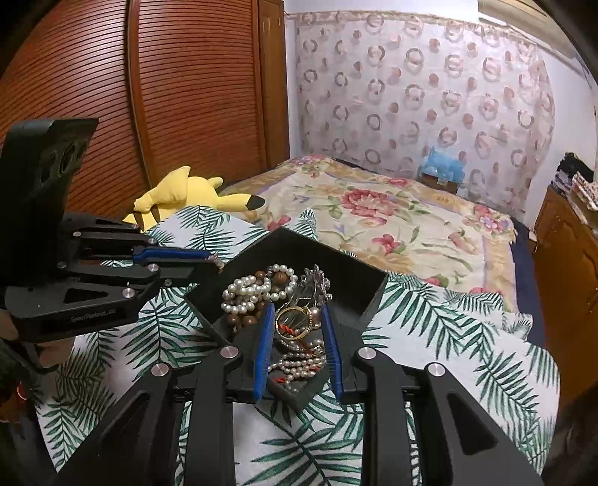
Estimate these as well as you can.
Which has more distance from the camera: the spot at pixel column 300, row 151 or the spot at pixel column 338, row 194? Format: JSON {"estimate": "spot at pixel column 300, row 151"}
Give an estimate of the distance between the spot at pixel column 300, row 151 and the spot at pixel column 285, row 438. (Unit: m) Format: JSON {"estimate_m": 2.42}
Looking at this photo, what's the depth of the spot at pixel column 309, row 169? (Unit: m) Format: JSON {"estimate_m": 1.26}
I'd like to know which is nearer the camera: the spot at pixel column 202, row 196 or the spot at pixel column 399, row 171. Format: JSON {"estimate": "spot at pixel column 202, row 196"}
